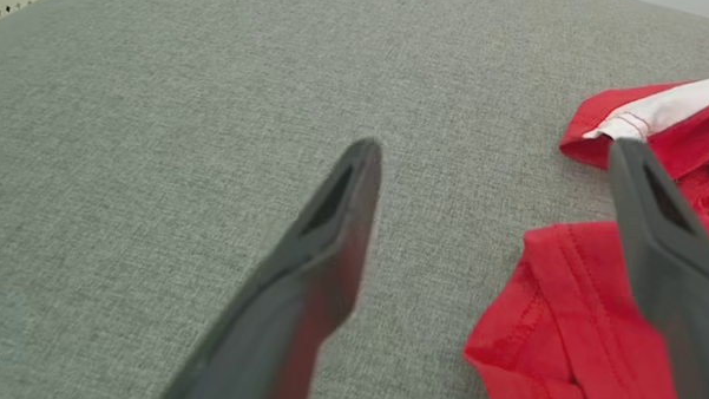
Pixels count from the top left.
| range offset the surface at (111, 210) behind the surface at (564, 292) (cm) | 4.7 |
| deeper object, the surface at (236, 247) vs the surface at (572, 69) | surface at (572, 69) |
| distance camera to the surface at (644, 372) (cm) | 17.2 |
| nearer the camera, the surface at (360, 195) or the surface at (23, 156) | surface at (360, 195) |
